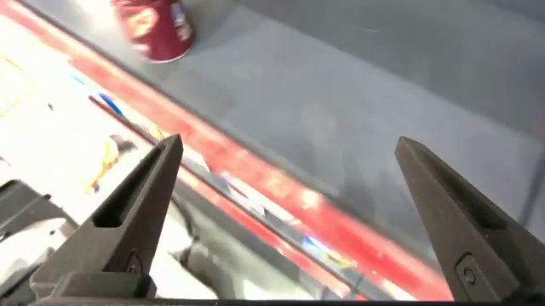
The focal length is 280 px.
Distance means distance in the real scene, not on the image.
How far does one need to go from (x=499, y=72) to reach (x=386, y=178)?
0.178 meters

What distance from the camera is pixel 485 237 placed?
0.072 meters

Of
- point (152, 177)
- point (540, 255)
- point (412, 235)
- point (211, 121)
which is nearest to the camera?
point (540, 255)

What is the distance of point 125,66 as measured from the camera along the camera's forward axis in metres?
0.314

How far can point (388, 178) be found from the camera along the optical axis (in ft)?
0.765

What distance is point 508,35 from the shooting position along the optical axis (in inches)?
11.92

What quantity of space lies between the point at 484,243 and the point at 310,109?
0.211 m

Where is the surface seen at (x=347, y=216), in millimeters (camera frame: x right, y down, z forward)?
(62, 50, 223)

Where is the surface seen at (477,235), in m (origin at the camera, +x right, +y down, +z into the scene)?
(0.055, 0.022, 0.074)

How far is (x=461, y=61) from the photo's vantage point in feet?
0.952

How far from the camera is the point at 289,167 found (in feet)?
0.794

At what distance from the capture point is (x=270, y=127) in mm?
263

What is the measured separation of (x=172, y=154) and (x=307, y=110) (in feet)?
0.598

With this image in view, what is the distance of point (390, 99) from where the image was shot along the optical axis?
272 mm

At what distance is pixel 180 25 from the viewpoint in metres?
0.288

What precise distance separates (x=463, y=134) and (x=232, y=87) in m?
0.224

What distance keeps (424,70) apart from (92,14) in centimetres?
41.1

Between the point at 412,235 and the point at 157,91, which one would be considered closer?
the point at 412,235

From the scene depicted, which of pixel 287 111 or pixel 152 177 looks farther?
pixel 287 111

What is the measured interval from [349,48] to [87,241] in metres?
0.307

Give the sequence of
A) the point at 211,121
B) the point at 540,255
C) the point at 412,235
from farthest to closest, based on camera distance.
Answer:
the point at 211,121
the point at 412,235
the point at 540,255

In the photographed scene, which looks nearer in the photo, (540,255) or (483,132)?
(540,255)

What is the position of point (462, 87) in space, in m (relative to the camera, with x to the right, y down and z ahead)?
(0.192, -0.067, 0.275)
